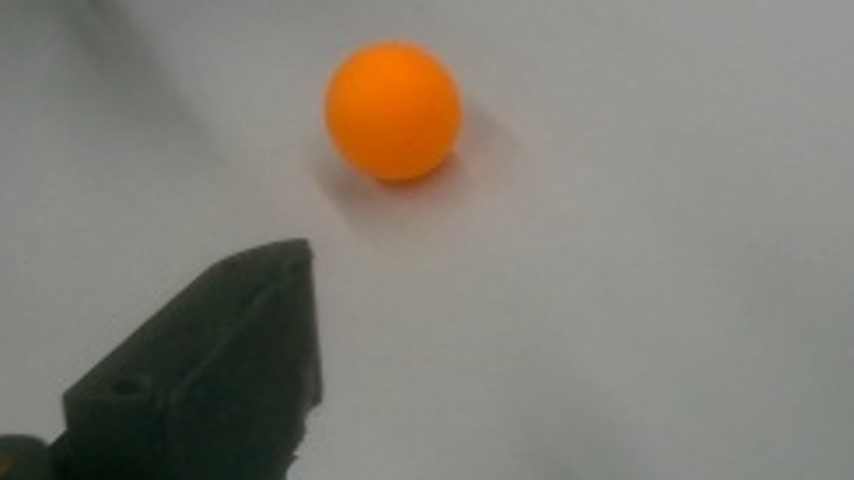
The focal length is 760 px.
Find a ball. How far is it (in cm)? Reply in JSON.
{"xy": [393, 113], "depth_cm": 21.4}
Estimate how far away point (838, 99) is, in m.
0.261
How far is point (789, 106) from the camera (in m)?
0.259
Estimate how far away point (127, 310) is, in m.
0.212
